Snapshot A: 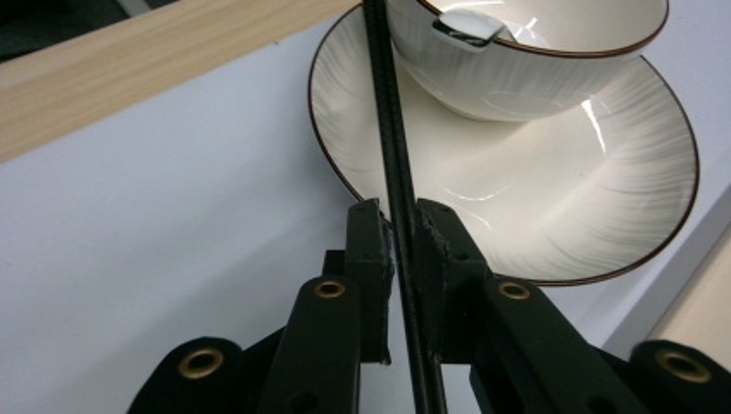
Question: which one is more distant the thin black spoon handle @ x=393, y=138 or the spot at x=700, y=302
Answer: the spot at x=700, y=302

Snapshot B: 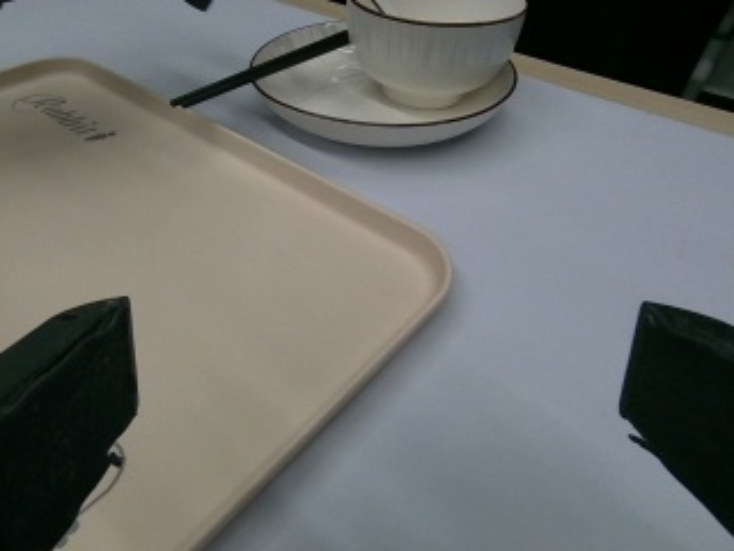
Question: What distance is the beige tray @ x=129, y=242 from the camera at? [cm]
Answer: 24.8 centimeters

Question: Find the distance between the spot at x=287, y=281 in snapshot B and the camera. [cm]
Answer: 23.4 centimeters

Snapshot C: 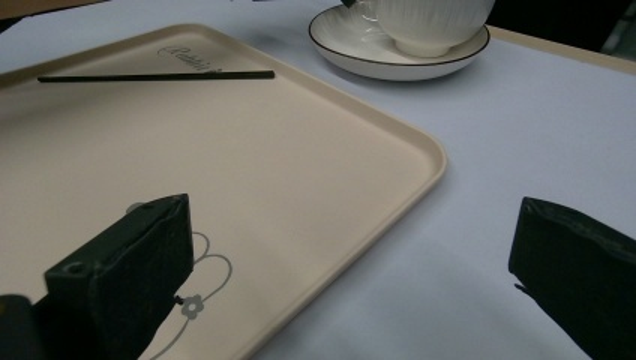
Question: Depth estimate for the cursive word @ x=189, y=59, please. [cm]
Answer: 35.7 centimeters

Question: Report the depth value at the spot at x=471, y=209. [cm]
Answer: 20.4 centimeters

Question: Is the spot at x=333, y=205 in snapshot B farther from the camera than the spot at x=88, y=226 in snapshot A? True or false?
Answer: true

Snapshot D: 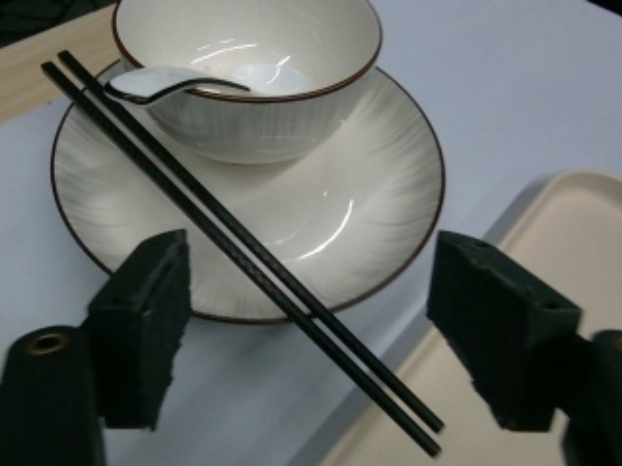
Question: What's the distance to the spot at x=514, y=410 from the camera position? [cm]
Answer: 7.5 centimeters

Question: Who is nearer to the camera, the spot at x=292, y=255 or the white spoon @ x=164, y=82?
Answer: the white spoon @ x=164, y=82

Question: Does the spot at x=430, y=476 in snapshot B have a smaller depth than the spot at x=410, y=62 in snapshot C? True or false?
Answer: true

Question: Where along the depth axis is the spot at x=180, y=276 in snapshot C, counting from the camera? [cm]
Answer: 8.4 centimeters

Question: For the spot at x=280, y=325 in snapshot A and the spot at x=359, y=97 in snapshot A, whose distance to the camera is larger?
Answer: the spot at x=359, y=97 in snapshot A

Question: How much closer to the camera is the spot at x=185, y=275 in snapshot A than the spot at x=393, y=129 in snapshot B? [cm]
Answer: 13.1 centimeters

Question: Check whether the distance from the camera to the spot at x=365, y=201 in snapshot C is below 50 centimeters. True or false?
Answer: true

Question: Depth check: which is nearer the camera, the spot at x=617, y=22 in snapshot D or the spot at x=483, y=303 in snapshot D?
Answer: the spot at x=483, y=303 in snapshot D

